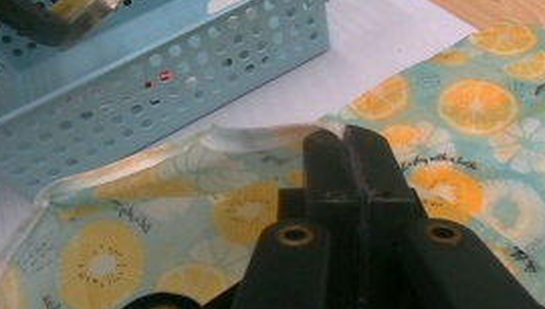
- Give the depth of the point at (309, 112) relative to the camera. Answer in inches.
- 13.1 in.
- Give the depth of the point at (374, 95) relative to the camera. Answer in inches.
- 12.4 in.
- Give the depth of the point at (99, 305) relative to the camera. Answer in inches.
- 9.4 in.
- Give the depth of the point at (388, 35) relative to the camera. Answer in inches.
- 14.3 in.
